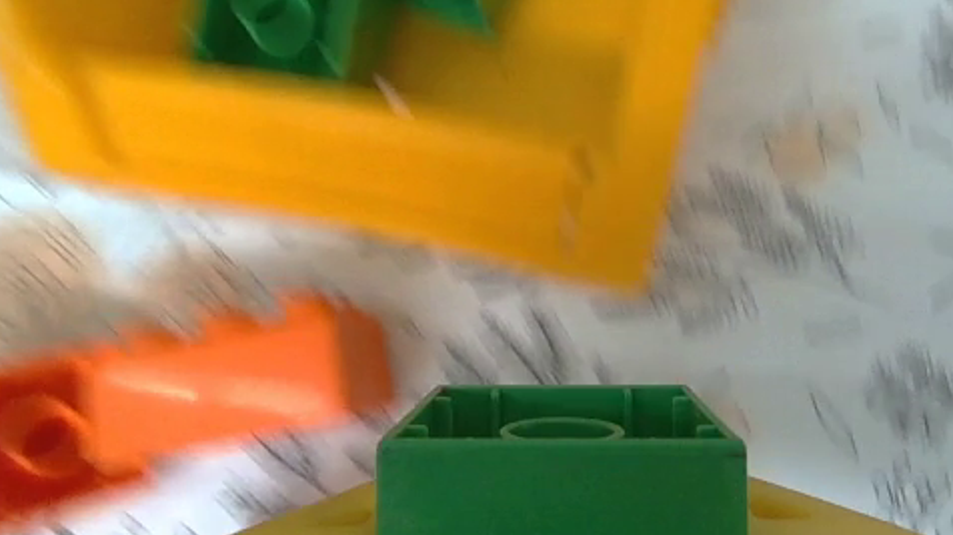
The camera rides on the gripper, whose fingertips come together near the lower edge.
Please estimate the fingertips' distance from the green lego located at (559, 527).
1.4 inches.
